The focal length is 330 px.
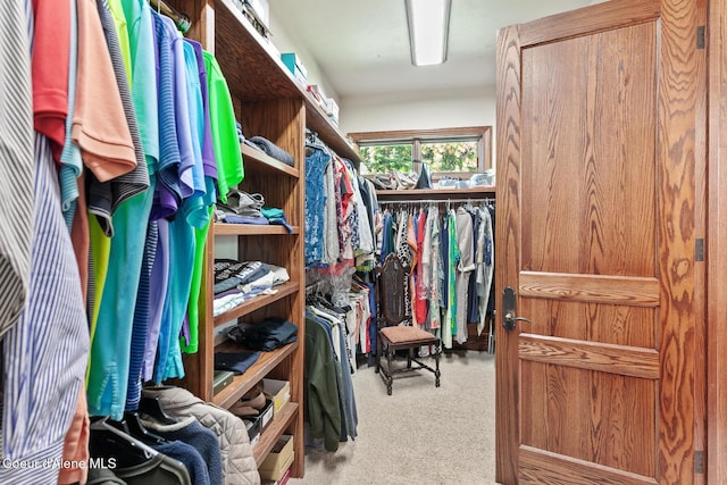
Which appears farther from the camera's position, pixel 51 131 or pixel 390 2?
pixel 390 2

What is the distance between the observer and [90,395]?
0.58m

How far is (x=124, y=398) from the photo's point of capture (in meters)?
0.60

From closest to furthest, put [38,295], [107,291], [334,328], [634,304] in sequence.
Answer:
[38,295] → [107,291] → [634,304] → [334,328]

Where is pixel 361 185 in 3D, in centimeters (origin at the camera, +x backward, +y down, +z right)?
(-282, -48, -1)

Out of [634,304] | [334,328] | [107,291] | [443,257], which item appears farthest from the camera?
[443,257]

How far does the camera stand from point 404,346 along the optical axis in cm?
268

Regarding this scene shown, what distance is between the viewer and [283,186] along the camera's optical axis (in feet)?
5.63

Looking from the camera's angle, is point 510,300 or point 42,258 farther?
point 510,300

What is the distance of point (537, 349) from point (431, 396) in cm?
129

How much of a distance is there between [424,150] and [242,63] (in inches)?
109

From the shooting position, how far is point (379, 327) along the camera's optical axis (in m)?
3.23

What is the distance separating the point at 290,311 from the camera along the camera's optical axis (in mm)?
1763

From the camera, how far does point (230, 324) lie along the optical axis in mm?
1750

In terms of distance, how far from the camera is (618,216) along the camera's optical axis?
137 cm

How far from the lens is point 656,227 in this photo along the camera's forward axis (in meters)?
1.31

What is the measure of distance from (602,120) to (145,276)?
5.58 feet

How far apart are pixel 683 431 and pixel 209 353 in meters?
1.75

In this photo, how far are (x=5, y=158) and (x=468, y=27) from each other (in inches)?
113

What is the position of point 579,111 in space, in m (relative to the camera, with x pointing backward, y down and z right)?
(-1.42, -0.56, 0.92)

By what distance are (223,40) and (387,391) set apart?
2.47 metres

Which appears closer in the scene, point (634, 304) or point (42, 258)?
point (42, 258)

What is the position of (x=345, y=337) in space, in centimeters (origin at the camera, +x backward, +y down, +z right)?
(-236, 68, -12)
